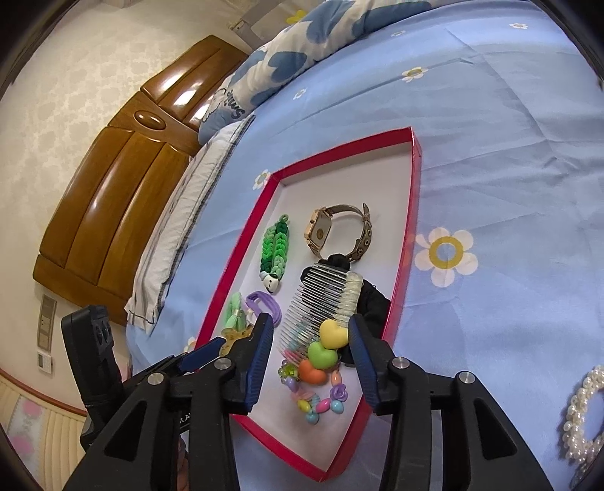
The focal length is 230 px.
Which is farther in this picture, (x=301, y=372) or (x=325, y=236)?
(x=325, y=236)

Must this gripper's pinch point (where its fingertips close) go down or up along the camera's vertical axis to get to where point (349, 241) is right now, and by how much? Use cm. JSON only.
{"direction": "up", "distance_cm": 5.2}

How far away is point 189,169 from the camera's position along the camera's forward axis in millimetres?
791

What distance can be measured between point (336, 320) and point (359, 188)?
0.464ft

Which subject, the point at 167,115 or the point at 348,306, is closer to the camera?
the point at 348,306

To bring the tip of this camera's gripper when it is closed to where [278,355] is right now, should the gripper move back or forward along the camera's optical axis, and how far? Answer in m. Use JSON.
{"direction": "forward", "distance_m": 0.066}

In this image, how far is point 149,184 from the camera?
2.662 ft

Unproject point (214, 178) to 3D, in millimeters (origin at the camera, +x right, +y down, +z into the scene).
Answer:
(-274, -240, 618)

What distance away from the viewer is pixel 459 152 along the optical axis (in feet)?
0.519

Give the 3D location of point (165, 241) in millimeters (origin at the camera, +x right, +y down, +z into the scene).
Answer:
(-381, -48, 544)

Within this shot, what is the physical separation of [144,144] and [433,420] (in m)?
1.233

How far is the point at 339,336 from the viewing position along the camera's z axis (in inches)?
5.37

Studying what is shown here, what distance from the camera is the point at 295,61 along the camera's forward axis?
56.2 cm

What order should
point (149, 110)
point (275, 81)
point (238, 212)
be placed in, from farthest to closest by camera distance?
point (149, 110)
point (275, 81)
point (238, 212)

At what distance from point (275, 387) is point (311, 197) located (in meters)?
0.208

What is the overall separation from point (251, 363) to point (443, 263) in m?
0.132

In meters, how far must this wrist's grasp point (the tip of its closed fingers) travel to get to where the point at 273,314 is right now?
0.092

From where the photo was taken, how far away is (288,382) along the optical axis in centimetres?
16.0

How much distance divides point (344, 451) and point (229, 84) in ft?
3.613

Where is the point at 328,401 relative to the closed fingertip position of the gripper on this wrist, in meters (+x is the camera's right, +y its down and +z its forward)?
(0.014, 0.061, 0.009)

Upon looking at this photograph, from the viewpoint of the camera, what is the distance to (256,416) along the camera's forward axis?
174 mm

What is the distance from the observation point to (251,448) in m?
0.156

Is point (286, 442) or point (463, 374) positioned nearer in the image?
point (463, 374)

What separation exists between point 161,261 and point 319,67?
719 mm

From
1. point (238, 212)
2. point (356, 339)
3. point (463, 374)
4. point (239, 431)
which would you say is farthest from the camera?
point (238, 212)

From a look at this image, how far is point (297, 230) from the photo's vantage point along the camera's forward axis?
0.262m

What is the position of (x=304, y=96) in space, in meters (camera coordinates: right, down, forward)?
(-0.006, -0.398, 0.466)
